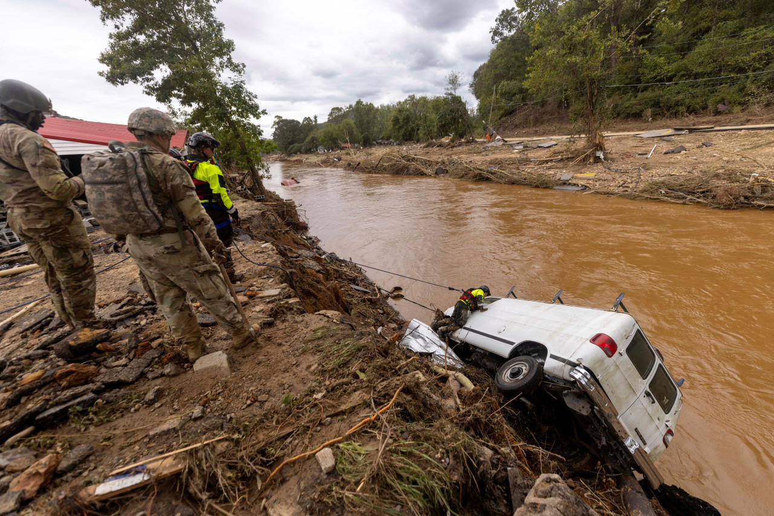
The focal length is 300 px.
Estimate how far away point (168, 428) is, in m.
2.082
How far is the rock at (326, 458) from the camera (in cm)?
183.3
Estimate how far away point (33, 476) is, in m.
1.650
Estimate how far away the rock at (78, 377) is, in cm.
245.1
